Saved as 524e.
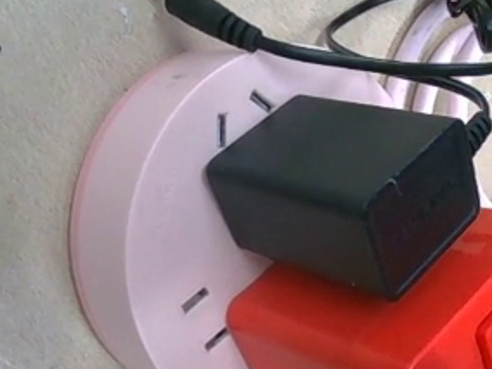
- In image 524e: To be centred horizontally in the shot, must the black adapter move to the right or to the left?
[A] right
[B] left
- B
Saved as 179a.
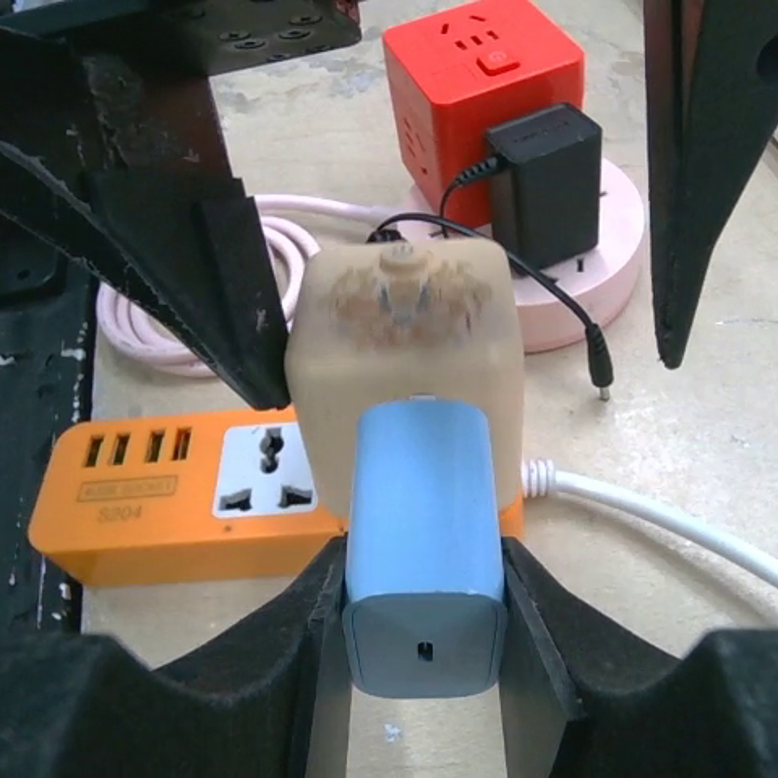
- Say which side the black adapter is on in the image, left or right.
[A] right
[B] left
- A
